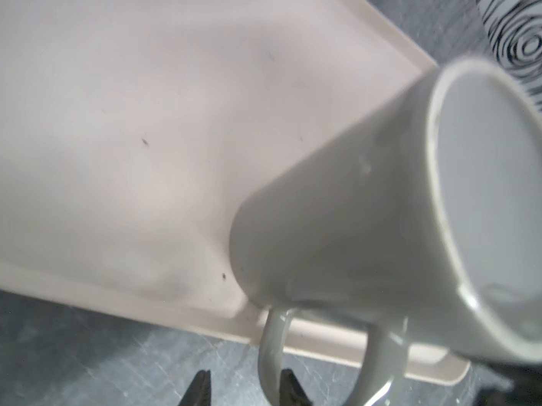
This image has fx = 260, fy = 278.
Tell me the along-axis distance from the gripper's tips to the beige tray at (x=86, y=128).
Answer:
About 78 millimeters.
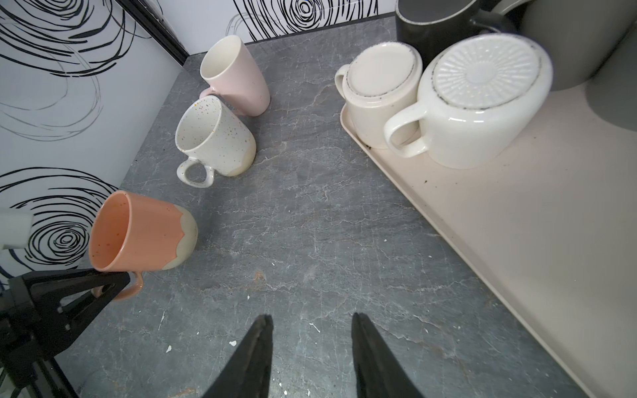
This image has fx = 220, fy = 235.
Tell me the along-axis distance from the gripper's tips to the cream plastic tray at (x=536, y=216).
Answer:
About 113 millimeters.
